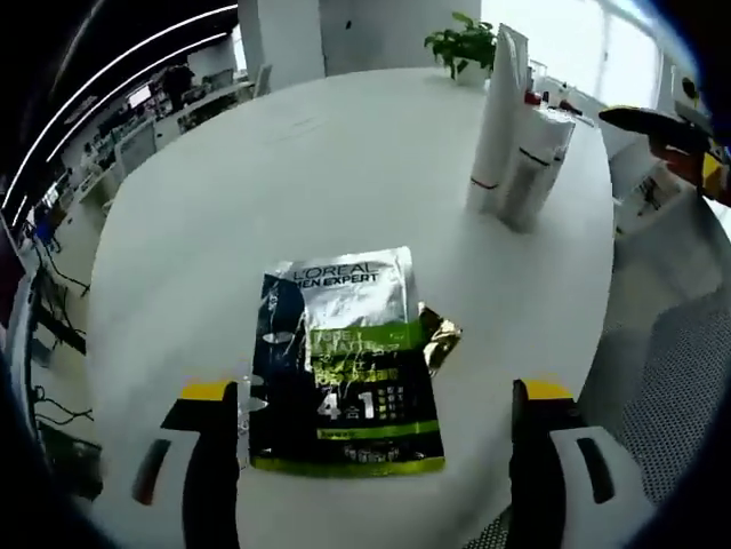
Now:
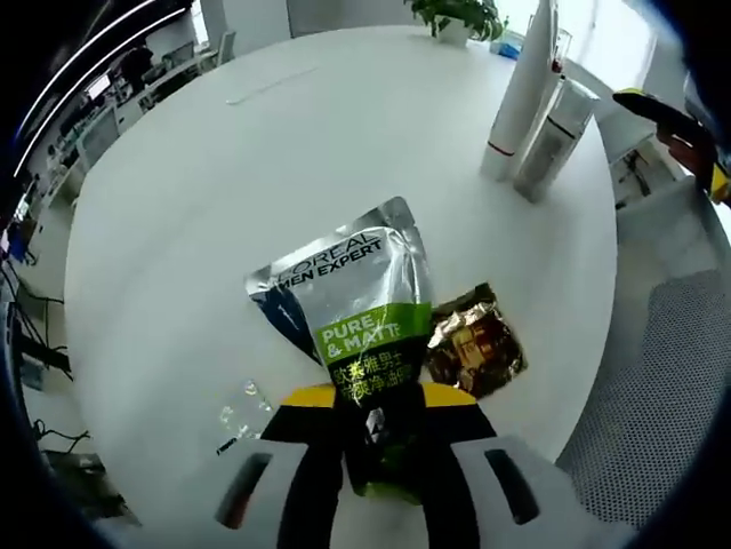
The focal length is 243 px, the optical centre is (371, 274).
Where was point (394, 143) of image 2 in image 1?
[391, 182]
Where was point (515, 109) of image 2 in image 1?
[490, 144]
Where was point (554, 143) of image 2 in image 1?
[528, 173]
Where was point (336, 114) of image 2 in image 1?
[346, 156]
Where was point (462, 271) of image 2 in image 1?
[431, 292]
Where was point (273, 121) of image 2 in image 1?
[293, 159]
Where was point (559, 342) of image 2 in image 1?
[529, 363]
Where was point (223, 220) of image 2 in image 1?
[242, 238]
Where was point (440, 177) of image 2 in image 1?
[426, 212]
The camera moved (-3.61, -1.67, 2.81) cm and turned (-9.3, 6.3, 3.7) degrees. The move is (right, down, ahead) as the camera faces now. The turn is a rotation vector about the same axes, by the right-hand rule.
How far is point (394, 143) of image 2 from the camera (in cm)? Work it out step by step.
Match in image 1: (391, 182)
Lens distortion: too large to triangulate
Depth ≈ 21.6 cm
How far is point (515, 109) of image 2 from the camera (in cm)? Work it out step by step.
Match in image 1: (490, 144)
Lens distortion: too large to triangulate
Depth ≈ 13.0 cm
